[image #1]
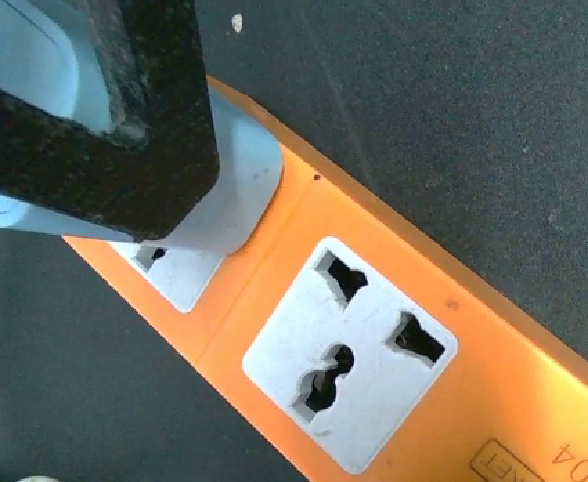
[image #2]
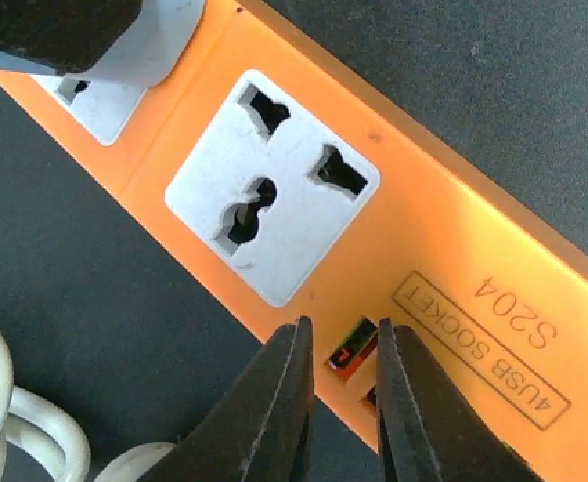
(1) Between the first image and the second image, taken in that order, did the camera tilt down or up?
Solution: down
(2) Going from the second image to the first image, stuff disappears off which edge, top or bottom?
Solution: bottom
